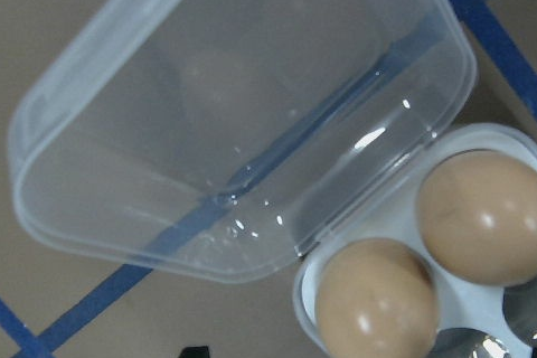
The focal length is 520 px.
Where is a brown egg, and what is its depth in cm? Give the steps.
Position in the image: (375, 307)
Endpoints: (316, 308), (437, 308)
Size in the image = 437 - 316 = 121 px
Real size: about 4.0 cm
Distance from the camera = focal length * real size / size in the image = 520 * 4.0 / 121 = 17.2 cm
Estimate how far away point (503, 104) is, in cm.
19.8
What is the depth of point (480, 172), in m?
0.157
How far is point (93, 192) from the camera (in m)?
0.216
